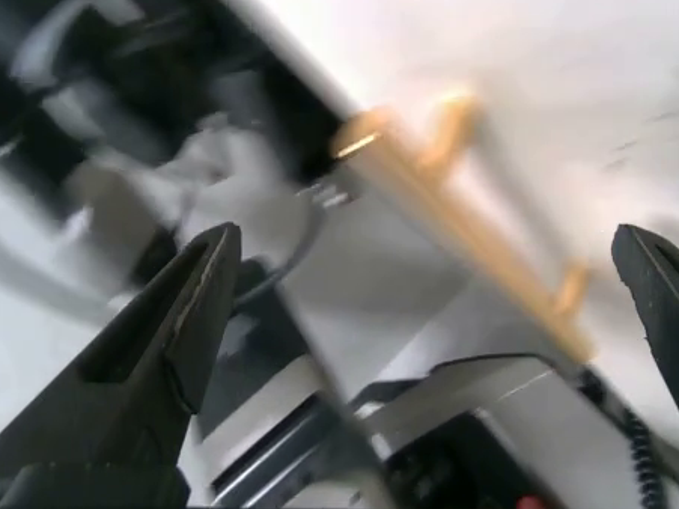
1. How far is point <20, 350> from where the picture was taken?
A) 99.7 inches B) 41.9 inches C) 27.2 inches D) 64.7 inches
C)
2. Guess how far point <399, 332> is from the lens.
A) 11.6 inches B) 38.7 inches C) 21.1 inches
B)
3. What's the distance from my viewpoint to point <462, 289>?
A) 37.7 inches B) 56.9 inches
A)
4. How far is point <462, 339> from me, looking through this camera?
A) 35.8 inches B) 24.2 inches C) 53.0 inches
A)
5. Let me know the depth of point <471, 324>.
A) 81.2 inches B) 35.9 inches C) 54.0 inches D) 122.0 inches
B)
